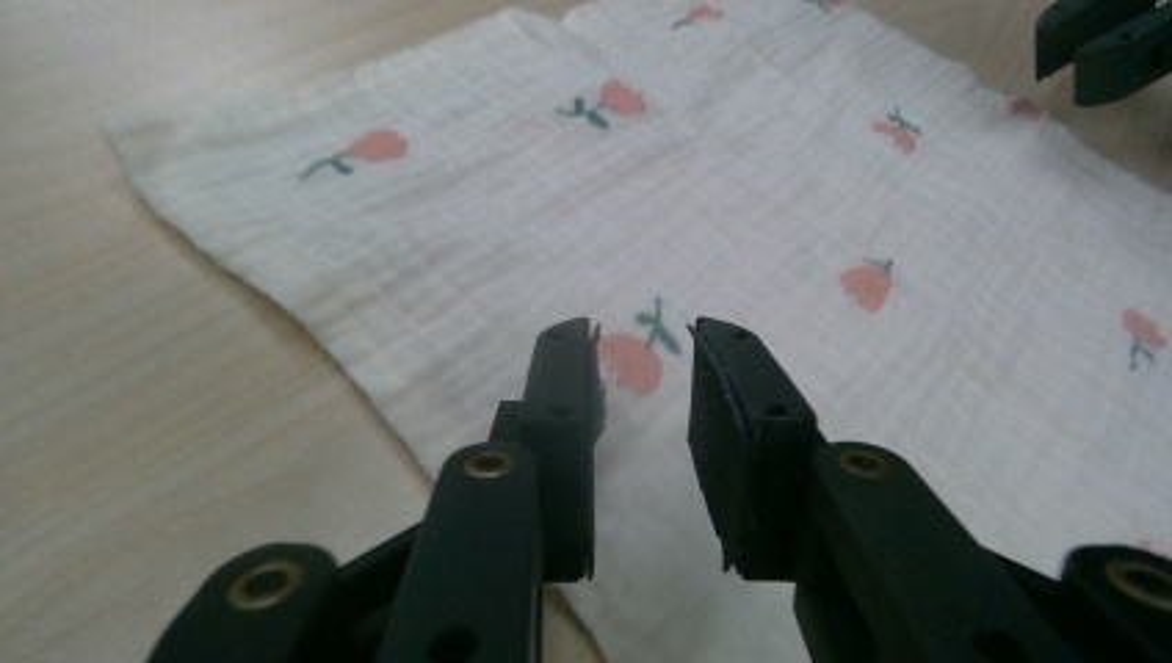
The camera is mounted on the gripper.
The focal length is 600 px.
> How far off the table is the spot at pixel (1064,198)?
Roughly 0.0 cm.
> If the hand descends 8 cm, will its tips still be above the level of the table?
No.
